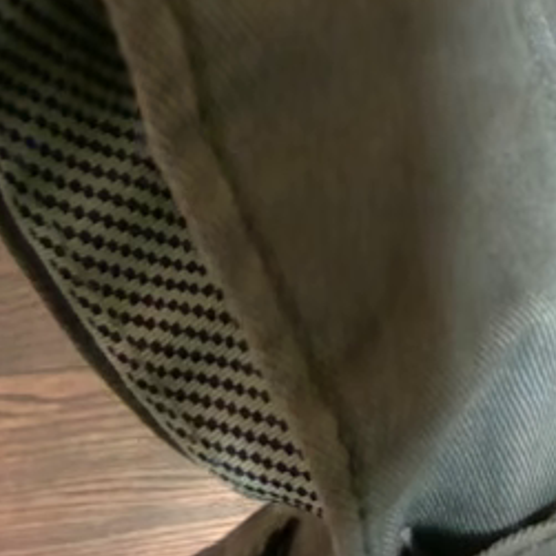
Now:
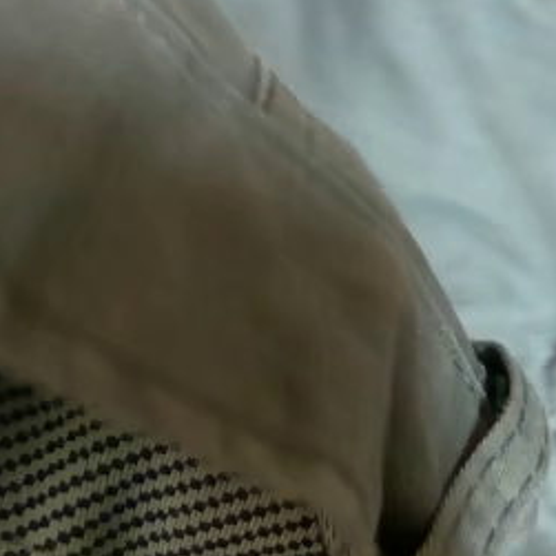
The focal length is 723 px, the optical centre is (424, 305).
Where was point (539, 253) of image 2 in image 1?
out of view
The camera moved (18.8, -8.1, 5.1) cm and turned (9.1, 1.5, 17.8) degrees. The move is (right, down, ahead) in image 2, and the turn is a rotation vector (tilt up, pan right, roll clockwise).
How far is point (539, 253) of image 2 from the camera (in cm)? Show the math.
In image 1: out of view, so can't triangulate
Depth by eye ≈ 28.3 cm
